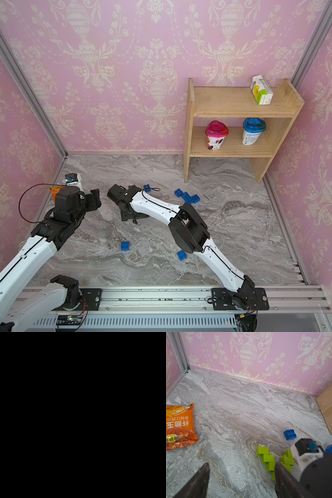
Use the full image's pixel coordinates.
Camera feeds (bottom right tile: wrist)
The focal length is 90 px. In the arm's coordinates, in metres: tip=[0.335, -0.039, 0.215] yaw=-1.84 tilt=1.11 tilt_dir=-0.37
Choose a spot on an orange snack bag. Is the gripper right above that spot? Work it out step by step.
Orange snack bag: pixel (171, 426)
Spot straight below the gripper: (228, 478)
Gap right in the image ≈ -0.173 m
Gap up in the image ≈ 0.111 m
Image right, in the arm's axes = (cos(yaw), sin(yaw)) = (cos(-1.84), sin(-1.84)) = (-0.266, -0.964)
Image up, in the arm's axes = (-sin(yaw), cos(yaw)) = (0.964, -0.266)
Move = gap right × image right + gap up × image up = -0.173 × (-0.266, -0.964) + 0.111 × (0.964, -0.266) = (0.153, 0.137) m
Target = tip + move = (0.335, -0.039) + (0.153, 0.137) = (0.488, 0.098) m
Distance to move = √(0.153² + 0.137²) = 0.205 m
Lined up (within 0.02 m)? 0.205 ≥ 0.02, so no
